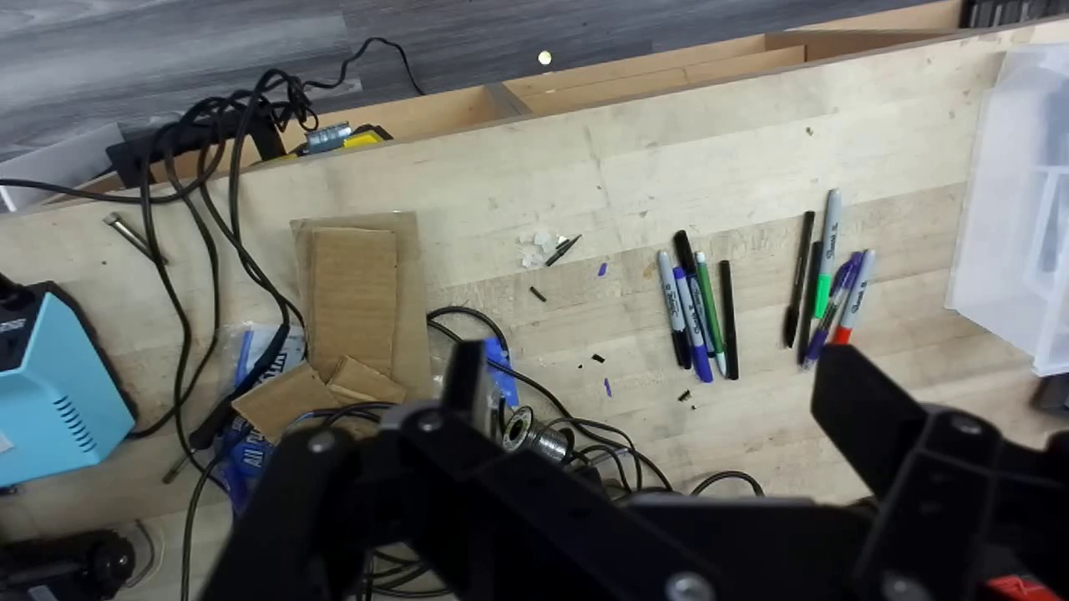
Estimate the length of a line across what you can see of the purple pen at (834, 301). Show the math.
Physical span ≈ 13.1 cm
Opposite edges: (808, 368), (854, 253)
Span in the image = √((854 - 808)² + (368 - 253)²) = 124 px
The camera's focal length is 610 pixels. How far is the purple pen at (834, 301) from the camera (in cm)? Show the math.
Distance from the camera = focal length × physical span / span in the image = 610 × 13.1 / 124 = 64.4 cm
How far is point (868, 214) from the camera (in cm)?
61.1
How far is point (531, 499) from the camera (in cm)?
8.7
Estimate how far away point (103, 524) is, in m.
0.625
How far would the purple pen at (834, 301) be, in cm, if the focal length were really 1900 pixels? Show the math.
Distance from the camera = focal length × physical span / span in the image = 1900 × 13.1 / 124 = 200.7 cm
